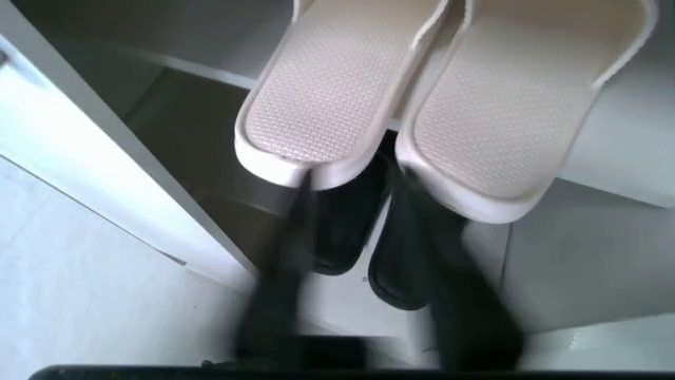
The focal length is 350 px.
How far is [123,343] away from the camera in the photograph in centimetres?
68.4

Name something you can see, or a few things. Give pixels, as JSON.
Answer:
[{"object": "white slippers", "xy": [423, 106]}]

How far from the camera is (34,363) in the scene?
0.683 metres

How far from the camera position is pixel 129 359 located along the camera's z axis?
0.668m

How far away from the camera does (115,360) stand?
2.193ft

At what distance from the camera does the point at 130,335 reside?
69.1 cm

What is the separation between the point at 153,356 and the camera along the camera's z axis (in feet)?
2.186
